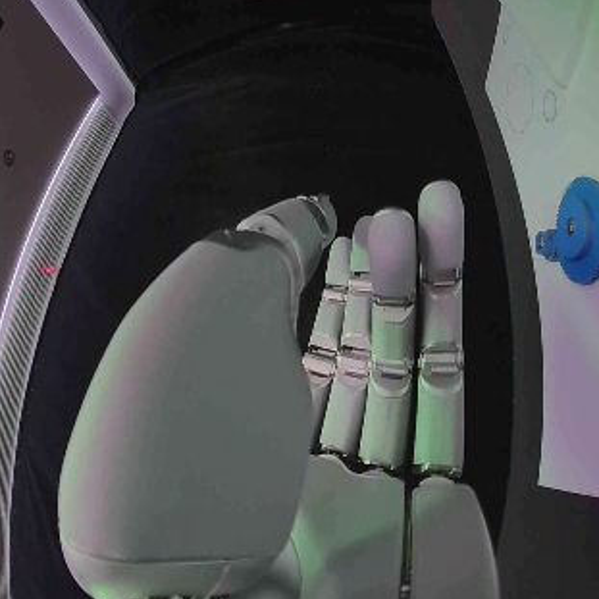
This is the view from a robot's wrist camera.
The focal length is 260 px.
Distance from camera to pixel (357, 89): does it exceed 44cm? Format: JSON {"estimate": true}
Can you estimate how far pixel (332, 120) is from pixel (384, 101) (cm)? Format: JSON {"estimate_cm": 19.2}
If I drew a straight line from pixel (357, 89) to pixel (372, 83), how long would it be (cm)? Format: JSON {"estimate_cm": 6.1}
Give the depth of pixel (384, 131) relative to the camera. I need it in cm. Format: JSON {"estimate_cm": 76.3}
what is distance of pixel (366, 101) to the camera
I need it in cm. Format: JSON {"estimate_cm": 81.0}
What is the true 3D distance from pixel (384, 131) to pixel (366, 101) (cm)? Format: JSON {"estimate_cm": 13.6}
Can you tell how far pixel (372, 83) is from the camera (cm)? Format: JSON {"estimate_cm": 82.3}
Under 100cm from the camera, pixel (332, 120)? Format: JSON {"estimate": true}
